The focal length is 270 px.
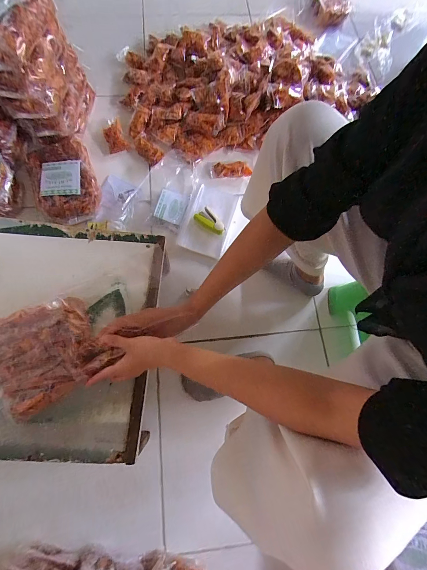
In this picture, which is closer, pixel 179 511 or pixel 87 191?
pixel 179 511

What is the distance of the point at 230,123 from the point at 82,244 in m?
0.567

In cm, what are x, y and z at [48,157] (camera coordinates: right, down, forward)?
(-43.0, -33.2, 71.6)

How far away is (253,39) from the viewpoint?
3.005 ft

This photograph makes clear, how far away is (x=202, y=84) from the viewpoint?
0.826 meters

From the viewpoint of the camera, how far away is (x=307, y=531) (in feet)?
0.742

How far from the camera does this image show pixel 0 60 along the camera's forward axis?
0.556 m

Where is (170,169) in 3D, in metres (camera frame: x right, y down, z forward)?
(-0.124, -0.327, 0.780)

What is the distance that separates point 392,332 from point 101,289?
0.473m

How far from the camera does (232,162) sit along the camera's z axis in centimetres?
80.5

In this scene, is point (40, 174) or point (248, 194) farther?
point (40, 174)

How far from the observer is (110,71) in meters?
0.890

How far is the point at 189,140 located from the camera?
31.52 inches

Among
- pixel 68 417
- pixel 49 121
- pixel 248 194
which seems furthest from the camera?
pixel 49 121

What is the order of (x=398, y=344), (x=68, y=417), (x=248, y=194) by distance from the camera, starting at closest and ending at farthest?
(x=398, y=344) < (x=68, y=417) < (x=248, y=194)

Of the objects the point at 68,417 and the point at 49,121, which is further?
the point at 49,121

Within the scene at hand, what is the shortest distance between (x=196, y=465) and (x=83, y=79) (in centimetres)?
103.9

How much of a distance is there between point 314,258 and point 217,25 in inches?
35.99

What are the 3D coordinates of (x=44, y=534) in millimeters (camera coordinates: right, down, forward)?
(-318, 469, 516)

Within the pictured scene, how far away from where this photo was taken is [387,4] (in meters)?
1.236

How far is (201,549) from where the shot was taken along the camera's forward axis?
1.715 feet

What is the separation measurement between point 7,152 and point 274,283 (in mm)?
765

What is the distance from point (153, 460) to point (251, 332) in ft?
1.127
